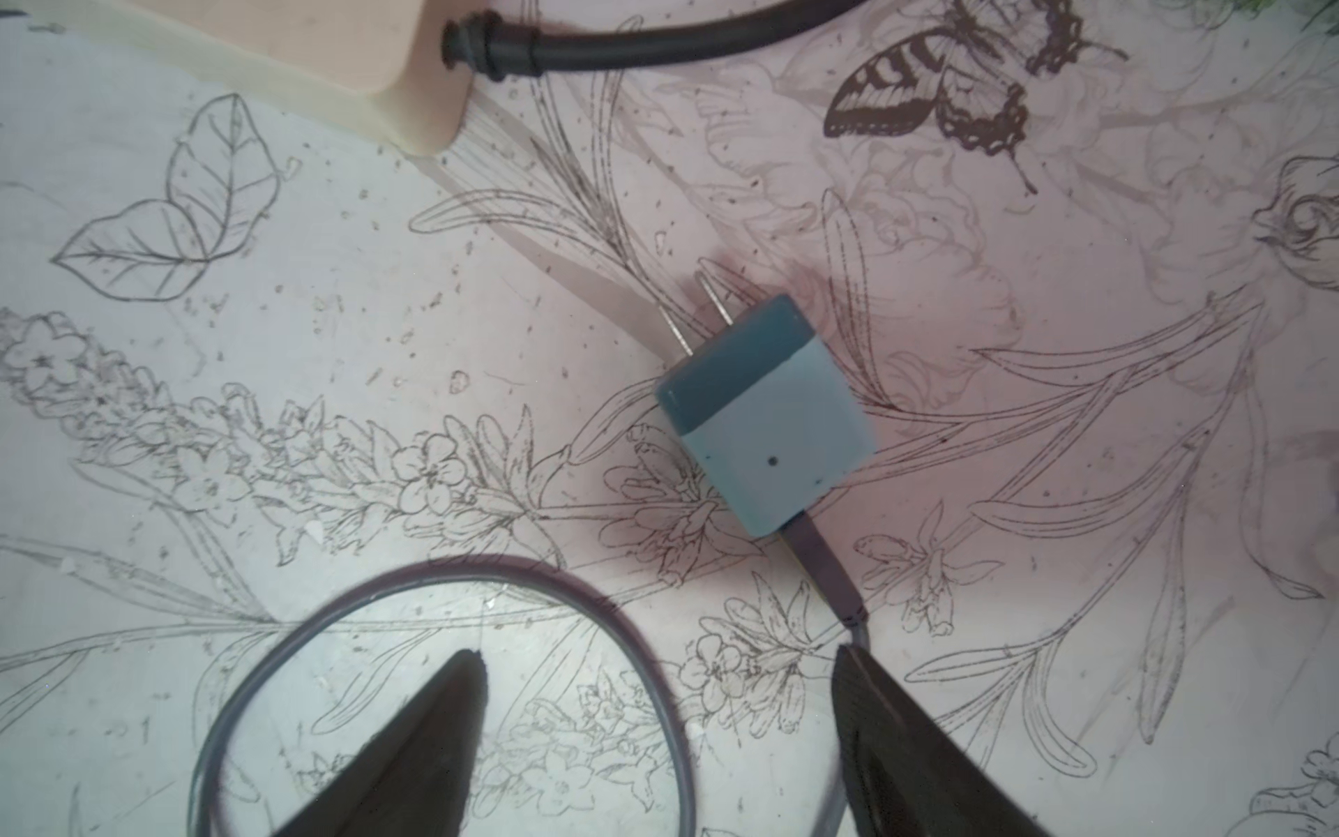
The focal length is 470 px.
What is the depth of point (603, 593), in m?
0.142
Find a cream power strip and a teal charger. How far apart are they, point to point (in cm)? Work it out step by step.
Cream power strip: pixel (341, 62), depth ≈ 10.3 cm
Teal charger: pixel (755, 399), depth ≈ 11.4 cm
Offset in the image plane ≈ 11.6 cm
Depth offset = 11.4 − 10.3 = 1.1 cm
Total distance = √(offset in the image plane² + depth offset²) = √(11.6² + 1.1²) = 11.7 cm
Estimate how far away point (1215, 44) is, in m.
0.143
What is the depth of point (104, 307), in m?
0.131
